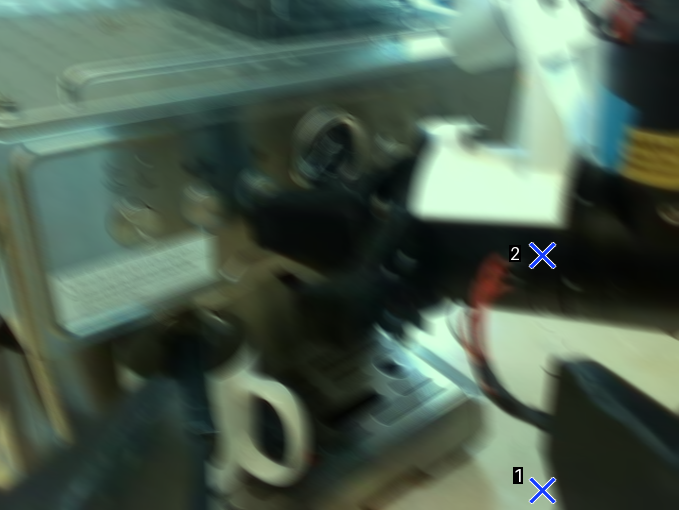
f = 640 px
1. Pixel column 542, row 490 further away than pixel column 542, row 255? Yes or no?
Yes.
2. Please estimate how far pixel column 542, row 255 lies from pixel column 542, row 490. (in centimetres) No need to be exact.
35 cm.
